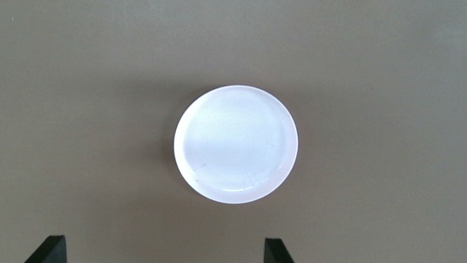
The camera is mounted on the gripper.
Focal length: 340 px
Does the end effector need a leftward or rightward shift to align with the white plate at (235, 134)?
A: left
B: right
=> B: right
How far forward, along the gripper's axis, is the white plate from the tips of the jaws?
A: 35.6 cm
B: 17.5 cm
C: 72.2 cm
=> A: 35.6 cm
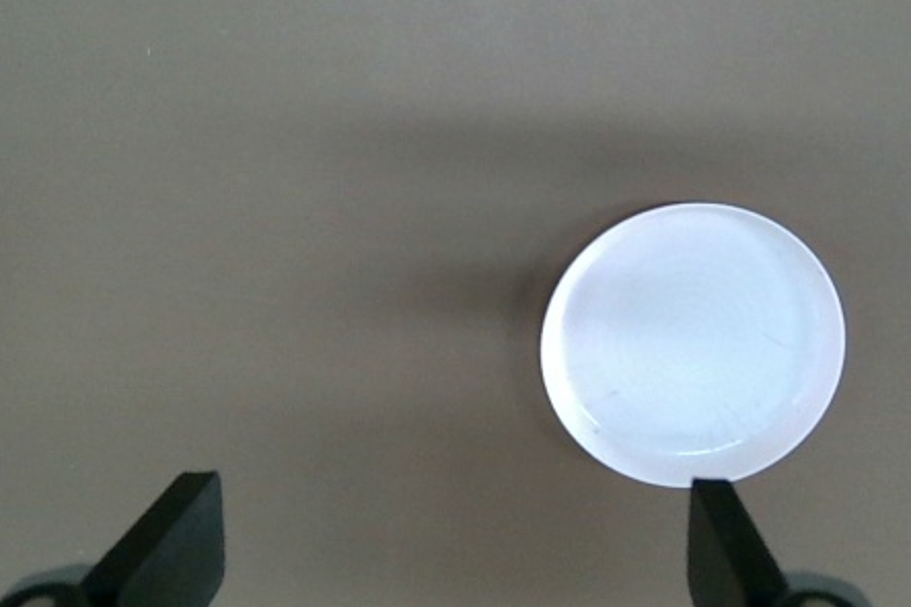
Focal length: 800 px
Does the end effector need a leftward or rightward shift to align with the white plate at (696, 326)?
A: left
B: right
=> B: right
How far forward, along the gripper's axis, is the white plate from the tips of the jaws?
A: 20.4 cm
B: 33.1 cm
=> B: 33.1 cm
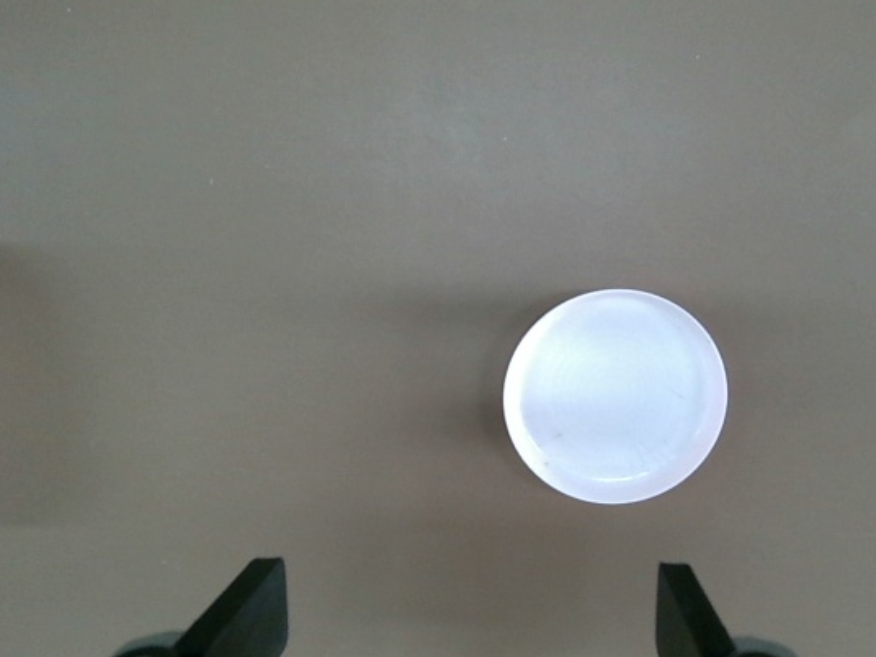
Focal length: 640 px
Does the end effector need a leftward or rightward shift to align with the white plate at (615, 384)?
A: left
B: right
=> B: right
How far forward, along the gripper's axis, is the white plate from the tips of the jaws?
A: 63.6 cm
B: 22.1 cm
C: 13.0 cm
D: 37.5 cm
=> D: 37.5 cm
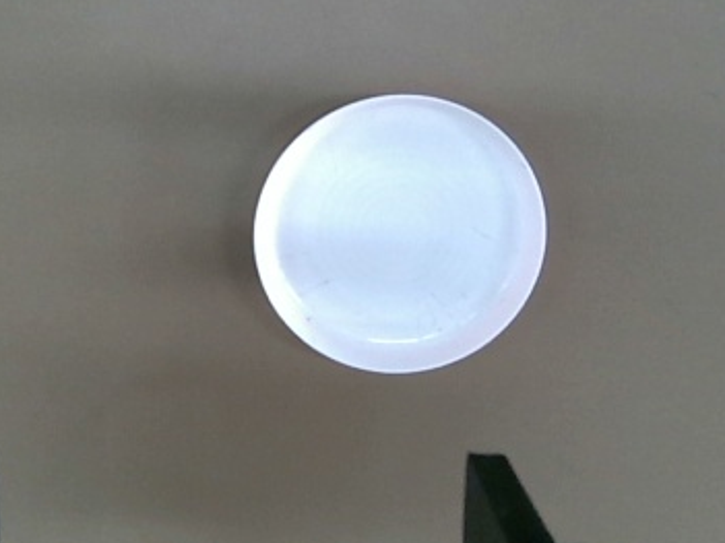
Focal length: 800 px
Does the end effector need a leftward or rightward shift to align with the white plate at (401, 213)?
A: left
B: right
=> B: right
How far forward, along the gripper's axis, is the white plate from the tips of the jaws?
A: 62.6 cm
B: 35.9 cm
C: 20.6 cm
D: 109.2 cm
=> B: 35.9 cm
